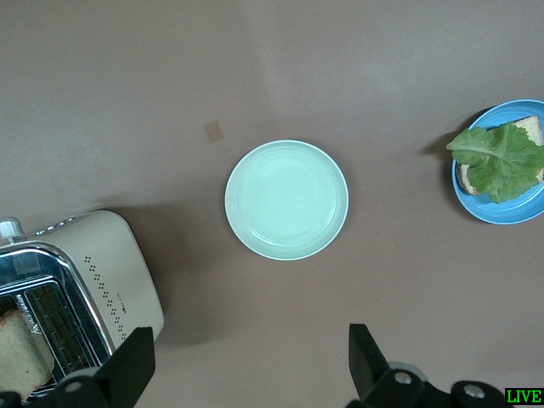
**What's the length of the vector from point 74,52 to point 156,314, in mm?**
439

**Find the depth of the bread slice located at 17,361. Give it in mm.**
401

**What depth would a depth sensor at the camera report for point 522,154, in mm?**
503

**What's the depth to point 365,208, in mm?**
559

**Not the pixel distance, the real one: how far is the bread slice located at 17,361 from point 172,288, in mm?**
236

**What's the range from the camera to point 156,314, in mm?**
559

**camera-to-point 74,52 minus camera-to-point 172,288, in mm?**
-93

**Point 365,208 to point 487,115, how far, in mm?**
232

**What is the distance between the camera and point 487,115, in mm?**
503

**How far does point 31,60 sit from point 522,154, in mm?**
771

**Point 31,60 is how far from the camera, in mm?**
503

